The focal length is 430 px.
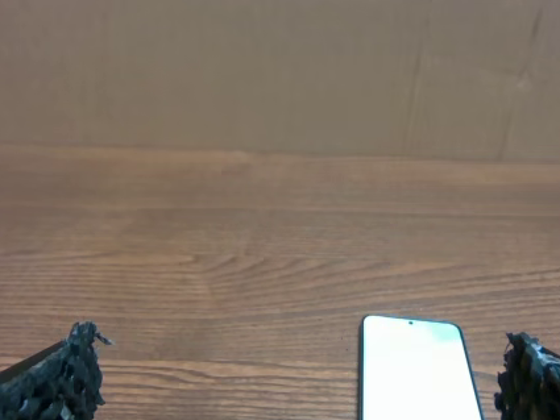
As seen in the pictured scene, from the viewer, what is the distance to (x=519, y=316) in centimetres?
33.7

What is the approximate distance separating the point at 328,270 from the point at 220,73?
32.7 centimetres

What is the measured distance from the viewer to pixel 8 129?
2.059 feet

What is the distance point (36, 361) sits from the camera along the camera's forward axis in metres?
0.079

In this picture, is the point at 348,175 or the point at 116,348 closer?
the point at 116,348

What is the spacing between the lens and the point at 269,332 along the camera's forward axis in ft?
1.065

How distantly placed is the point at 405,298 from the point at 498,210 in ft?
0.704

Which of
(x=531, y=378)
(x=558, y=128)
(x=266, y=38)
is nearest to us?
(x=531, y=378)

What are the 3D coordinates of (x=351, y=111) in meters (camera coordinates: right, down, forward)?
(0.100, -0.138, 0.594)

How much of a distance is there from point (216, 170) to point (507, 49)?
416 mm

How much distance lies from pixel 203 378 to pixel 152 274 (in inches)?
4.92

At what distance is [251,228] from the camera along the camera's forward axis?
0.451m

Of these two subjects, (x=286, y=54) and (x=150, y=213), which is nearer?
(x=150, y=213)

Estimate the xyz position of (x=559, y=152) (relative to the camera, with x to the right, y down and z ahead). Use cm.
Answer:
(41.6, -8.6, 60.8)

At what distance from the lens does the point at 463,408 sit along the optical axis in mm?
263

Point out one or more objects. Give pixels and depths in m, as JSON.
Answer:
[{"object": "cardboard wall", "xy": [278, 62], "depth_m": 0.567}]

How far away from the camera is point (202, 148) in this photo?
2.064 feet

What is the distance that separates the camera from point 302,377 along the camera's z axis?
0.952ft
